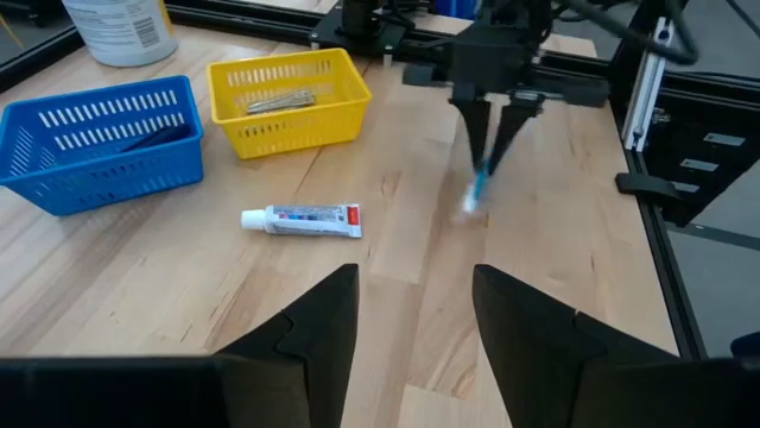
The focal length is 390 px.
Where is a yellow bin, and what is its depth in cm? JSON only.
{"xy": [246, 81], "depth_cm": 42.8}
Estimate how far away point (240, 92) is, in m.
0.432
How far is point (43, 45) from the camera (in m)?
0.491
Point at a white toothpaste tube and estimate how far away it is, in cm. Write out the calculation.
Position in the image: (321, 220)
Endpoints: (241, 221), (360, 221)
Apparent span = 360 - 241 = 119 px
Actual span: about 10.1 cm
Distance from the camera = focal length * actual span / apparent span = 390 * 10.1 / 119 = 33.1 cm
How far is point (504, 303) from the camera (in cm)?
8.3
